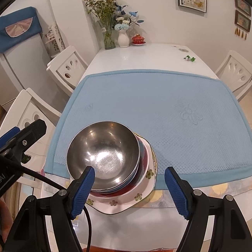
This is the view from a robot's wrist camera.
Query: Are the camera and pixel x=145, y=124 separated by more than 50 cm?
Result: no
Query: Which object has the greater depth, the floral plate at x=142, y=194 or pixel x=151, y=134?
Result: pixel x=151, y=134
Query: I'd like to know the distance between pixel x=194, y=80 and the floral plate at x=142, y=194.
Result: around 51.3 cm
